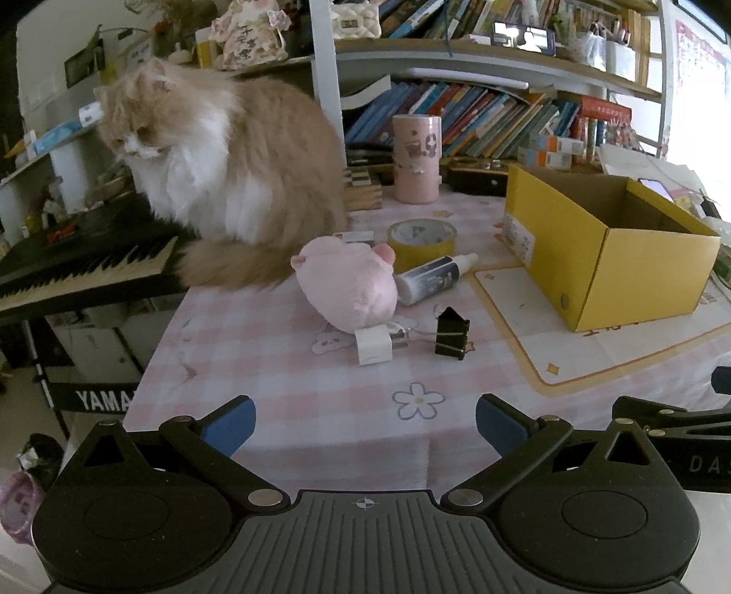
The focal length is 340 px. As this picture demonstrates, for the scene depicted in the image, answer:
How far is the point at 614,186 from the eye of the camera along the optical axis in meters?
0.412

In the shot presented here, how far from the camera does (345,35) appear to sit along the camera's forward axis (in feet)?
1.691

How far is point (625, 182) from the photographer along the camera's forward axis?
408mm

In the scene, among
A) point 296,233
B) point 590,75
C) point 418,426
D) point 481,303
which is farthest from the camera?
point 590,75

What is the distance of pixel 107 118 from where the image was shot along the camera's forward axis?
252mm

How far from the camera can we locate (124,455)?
0.063 m

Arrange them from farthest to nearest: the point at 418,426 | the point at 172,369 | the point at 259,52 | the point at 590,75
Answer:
the point at 590,75, the point at 259,52, the point at 172,369, the point at 418,426

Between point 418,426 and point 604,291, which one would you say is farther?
point 604,291

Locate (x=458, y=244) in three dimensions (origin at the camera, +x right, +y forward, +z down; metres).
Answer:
(0.128, 0.468, -0.101)

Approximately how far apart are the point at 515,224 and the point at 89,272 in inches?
28.92

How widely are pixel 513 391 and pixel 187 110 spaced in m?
0.441

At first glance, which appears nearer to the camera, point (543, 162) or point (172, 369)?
point (172, 369)

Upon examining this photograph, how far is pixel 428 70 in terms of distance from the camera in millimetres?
592

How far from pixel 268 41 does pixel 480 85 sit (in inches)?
19.10

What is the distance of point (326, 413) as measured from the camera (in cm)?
26.0

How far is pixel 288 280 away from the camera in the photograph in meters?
0.418

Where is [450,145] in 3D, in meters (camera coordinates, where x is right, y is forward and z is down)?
(0.200, 0.741, -0.413)

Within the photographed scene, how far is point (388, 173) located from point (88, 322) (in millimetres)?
1096

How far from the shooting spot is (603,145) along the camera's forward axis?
24.65 inches

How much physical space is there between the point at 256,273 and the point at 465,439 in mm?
317

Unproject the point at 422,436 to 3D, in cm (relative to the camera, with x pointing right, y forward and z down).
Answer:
(4.0, 23.8, 8.9)

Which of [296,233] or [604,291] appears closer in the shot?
[604,291]

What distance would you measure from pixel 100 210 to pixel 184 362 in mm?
715
